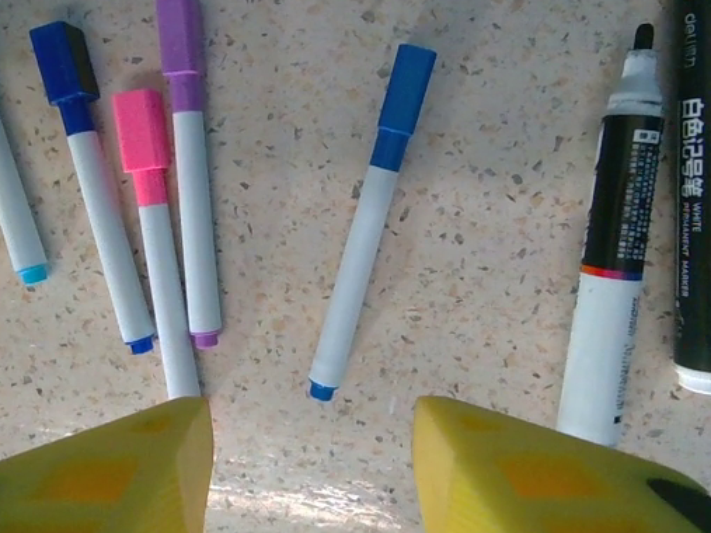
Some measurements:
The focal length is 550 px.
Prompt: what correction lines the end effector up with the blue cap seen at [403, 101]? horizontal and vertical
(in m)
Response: right 0.026, then up 0.034

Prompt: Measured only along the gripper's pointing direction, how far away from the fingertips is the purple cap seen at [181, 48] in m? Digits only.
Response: 0.097

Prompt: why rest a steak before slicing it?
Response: Resting helps the meat hold on to more of its juices when it's cut.

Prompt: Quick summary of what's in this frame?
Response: Several slim white-bodied markers with coloured caps and two thicker markers lie on a speckled surface, with yellow gripper fingers at the bottom edge.

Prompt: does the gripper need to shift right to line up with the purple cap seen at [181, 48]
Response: no

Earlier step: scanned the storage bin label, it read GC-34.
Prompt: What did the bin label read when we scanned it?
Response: GC-34

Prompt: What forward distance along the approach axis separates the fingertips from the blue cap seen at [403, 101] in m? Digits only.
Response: 0.084

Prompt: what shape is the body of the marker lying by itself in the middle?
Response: Long, thin cylinder

